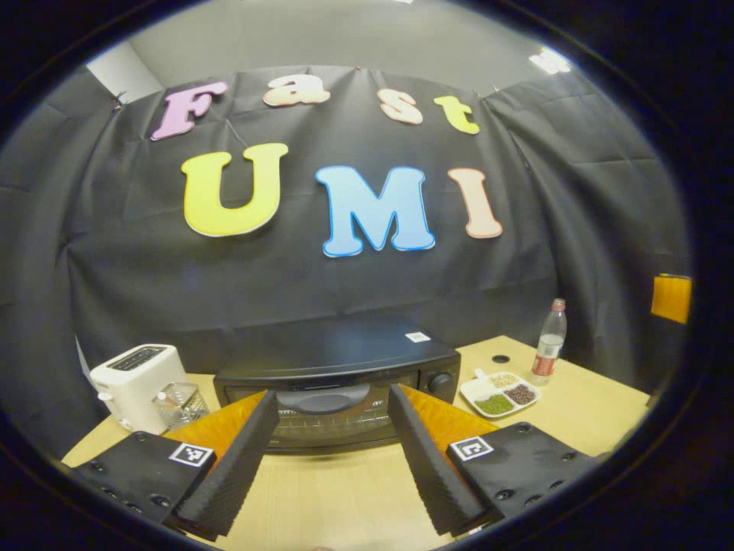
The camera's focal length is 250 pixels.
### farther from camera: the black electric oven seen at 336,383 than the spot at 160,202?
nope

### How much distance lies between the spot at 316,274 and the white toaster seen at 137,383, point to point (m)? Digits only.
0.562

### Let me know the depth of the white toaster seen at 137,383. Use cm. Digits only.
25.3

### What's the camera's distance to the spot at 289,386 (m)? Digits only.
0.294

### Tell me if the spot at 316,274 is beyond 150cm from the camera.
nope

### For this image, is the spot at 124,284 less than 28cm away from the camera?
nope

